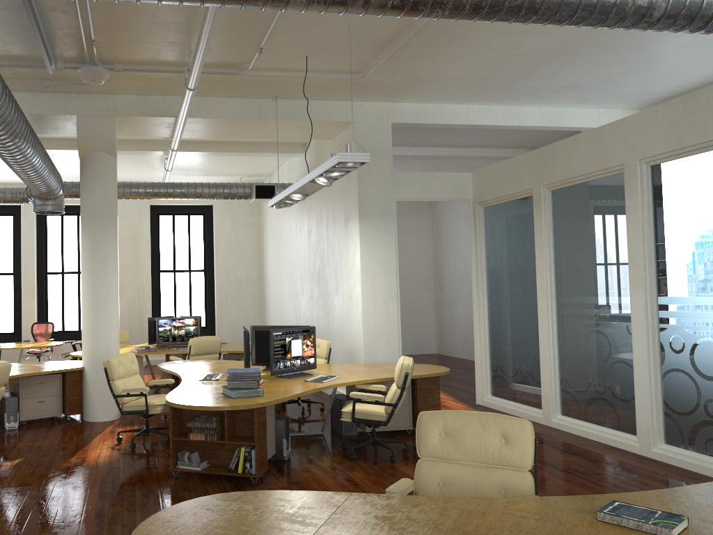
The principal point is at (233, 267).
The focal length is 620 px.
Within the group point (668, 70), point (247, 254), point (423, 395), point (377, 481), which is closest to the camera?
point (377, 481)

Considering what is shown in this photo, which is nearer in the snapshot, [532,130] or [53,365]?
[53,365]

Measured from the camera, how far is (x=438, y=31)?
21.6 feet

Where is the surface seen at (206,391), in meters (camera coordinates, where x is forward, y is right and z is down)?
(6.10, -0.26, 1.23)

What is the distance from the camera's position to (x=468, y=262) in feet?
48.2

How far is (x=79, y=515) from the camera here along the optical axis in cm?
483

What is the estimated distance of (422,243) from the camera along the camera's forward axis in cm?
1639

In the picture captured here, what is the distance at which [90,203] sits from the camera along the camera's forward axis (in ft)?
28.0

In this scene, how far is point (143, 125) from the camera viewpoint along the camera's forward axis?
8.86 meters

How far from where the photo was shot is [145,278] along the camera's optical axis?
49.8 ft

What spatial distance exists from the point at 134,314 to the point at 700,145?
11624mm

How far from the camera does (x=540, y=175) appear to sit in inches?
300

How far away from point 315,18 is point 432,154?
6527 mm

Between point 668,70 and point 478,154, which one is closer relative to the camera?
point 668,70

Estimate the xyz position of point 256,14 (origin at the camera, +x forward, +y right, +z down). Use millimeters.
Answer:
(6081, 231, -2486)

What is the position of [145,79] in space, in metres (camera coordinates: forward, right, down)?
(7.84, -1.12, -2.38)

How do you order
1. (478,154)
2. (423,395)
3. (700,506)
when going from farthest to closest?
(478,154) → (423,395) → (700,506)

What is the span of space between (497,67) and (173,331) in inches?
265

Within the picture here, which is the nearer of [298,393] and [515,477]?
[515,477]

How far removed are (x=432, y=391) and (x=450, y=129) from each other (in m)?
5.33

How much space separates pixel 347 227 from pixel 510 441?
626 cm

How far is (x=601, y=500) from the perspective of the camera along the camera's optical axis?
2.77 meters

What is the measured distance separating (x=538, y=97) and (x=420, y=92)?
1869 mm
